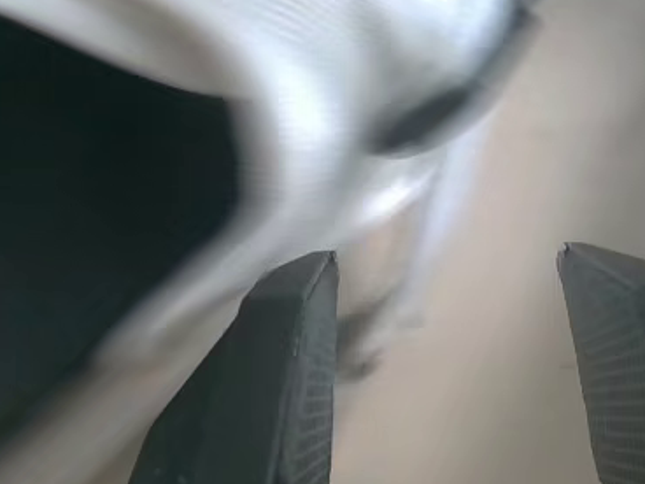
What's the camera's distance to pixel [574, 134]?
approximately 201 millimetres

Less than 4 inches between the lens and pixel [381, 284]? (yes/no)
no

